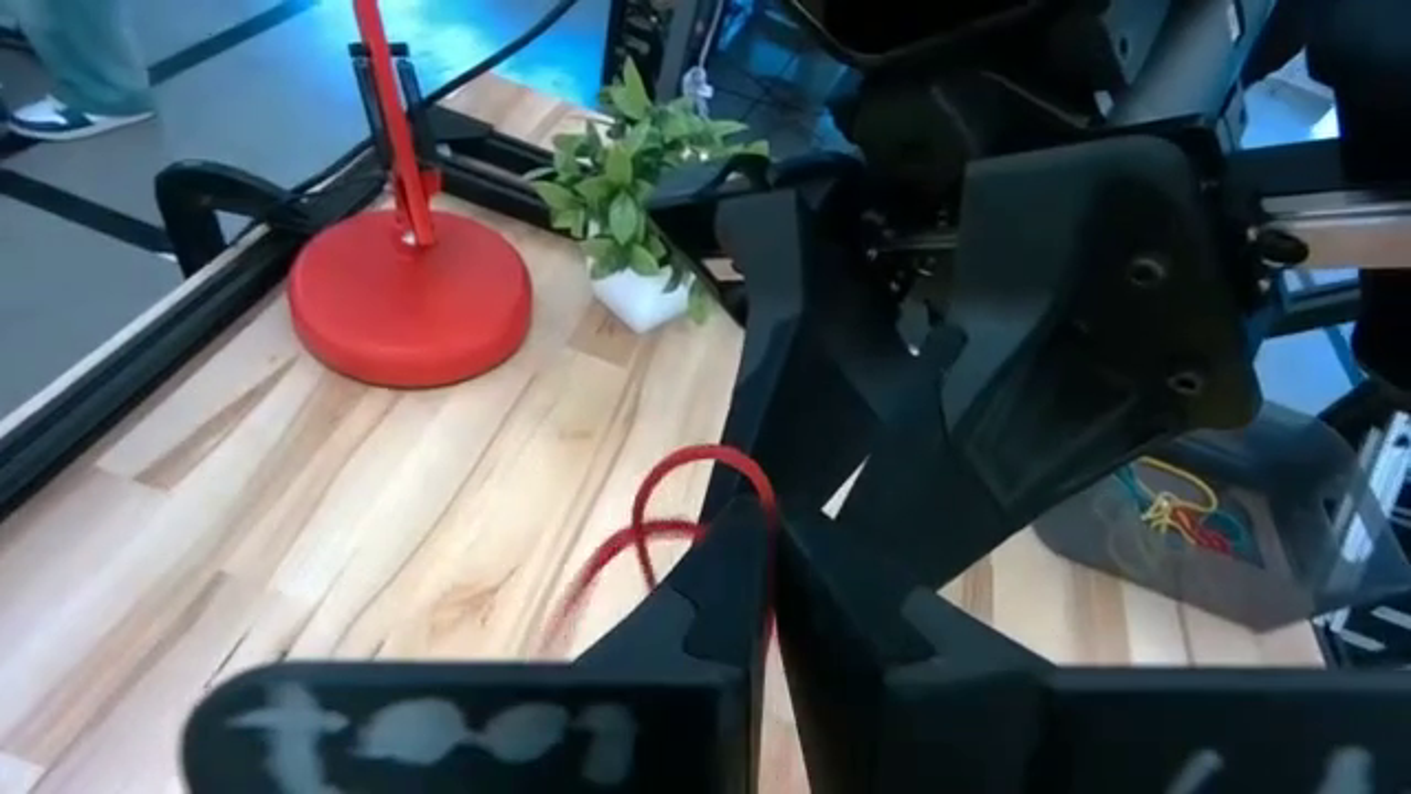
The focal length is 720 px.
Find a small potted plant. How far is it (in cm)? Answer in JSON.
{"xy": [614, 157], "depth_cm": 38.9}
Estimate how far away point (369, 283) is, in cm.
44.3
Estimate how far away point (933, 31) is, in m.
0.133
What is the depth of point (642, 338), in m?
0.507
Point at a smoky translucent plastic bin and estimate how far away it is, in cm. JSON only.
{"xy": [1315, 561], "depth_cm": 45.5}
